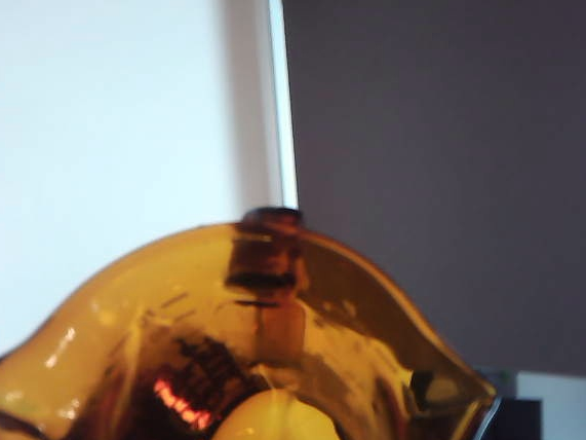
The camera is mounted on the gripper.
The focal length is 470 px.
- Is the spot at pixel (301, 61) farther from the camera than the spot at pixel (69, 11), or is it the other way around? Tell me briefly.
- It's the spot at pixel (301, 61).
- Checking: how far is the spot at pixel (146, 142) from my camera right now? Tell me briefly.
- The camera is 34.2 cm from the spot at pixel (146, 142).
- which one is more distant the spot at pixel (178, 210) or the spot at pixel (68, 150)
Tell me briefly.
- The farther one is the spot at pixel (178, 210).
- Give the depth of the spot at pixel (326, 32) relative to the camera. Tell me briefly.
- 48.6 cm or so.
